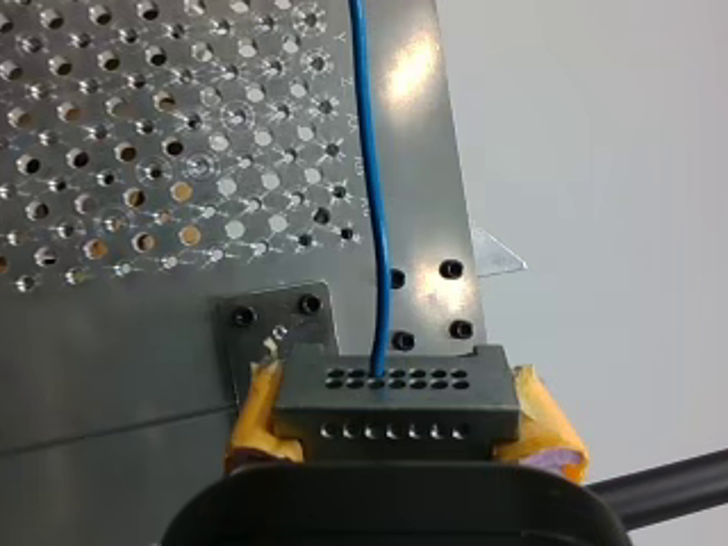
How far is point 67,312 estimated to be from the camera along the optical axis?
0.990 ft

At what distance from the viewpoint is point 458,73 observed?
0.360 m

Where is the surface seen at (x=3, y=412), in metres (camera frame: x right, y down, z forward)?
(-0.153, 0.060, 0.297)

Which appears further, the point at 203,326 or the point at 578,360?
the point at 578,360

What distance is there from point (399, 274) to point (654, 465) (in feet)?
0.652

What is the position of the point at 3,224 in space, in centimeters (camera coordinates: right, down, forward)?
(-15.3, -2.1, 29.8)

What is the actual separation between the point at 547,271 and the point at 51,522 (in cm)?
26.8

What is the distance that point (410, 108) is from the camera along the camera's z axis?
332 millimetres

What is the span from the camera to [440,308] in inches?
13.10

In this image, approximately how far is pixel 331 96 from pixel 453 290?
10.9 cm

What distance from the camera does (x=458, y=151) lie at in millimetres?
361

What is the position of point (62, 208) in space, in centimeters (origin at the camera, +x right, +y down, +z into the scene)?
(-13.0, -2.8, 30.2)

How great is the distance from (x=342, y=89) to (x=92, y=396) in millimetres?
179

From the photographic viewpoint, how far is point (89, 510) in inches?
11.90

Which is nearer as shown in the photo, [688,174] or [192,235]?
[192,235]

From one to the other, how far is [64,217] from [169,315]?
0.060 metres

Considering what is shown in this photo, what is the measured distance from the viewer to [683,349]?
0.389m

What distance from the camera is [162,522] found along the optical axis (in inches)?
12.11

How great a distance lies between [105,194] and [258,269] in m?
0.073

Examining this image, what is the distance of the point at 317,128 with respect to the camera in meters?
0.323
